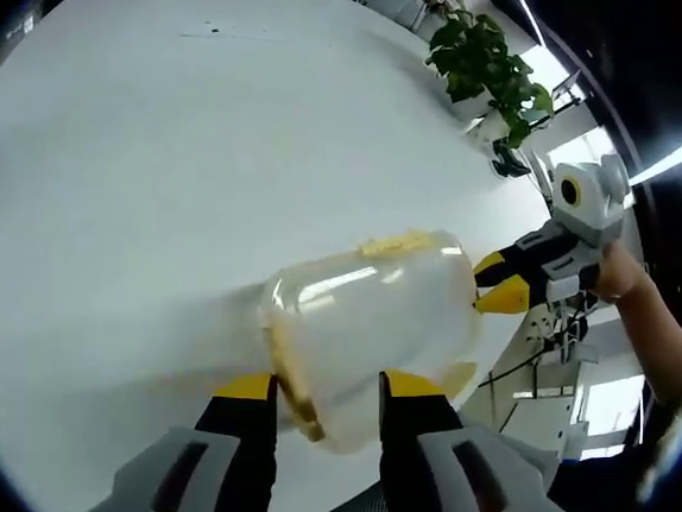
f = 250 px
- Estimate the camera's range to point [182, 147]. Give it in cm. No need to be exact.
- About 16 cm
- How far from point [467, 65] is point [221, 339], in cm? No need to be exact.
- About 67 cm
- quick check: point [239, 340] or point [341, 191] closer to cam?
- Point [239, 340]
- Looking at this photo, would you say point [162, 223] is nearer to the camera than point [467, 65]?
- Yes
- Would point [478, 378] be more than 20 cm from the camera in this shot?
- Yes
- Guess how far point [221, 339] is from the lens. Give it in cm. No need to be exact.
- About 15 cm
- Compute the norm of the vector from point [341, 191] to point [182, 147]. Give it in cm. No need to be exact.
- About 15 cm
